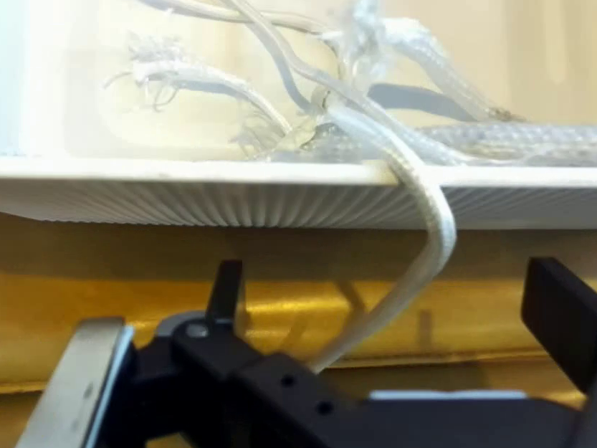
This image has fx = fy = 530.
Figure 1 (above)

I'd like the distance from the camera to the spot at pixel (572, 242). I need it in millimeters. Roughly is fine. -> 313
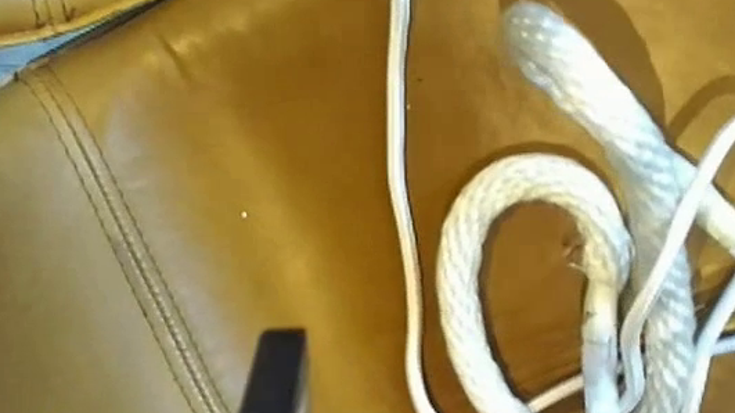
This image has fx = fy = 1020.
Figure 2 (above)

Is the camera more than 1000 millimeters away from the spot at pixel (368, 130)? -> no
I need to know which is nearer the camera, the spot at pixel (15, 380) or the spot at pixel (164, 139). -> spot at pixel (15, 380)
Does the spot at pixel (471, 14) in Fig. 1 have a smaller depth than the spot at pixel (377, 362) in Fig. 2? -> yes
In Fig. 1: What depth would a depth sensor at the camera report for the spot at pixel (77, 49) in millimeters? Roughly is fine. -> 302
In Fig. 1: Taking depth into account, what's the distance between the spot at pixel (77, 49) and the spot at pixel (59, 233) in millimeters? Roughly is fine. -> 108
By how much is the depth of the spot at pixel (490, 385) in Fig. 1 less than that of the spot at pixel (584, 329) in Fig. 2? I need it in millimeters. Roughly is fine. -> 97
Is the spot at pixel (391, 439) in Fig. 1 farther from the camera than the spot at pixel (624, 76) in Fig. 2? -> no
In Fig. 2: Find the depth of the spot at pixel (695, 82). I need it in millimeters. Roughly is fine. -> 390
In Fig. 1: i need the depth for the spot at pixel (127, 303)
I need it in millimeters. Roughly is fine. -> 284
